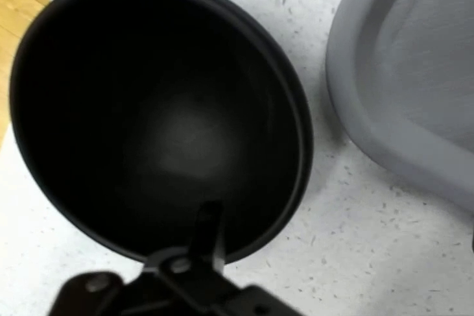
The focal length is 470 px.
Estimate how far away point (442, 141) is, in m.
0.219
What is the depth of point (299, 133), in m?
0.168
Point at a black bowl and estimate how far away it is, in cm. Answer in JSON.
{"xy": [163, 119], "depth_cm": 23.2}
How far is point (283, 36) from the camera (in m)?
0.215
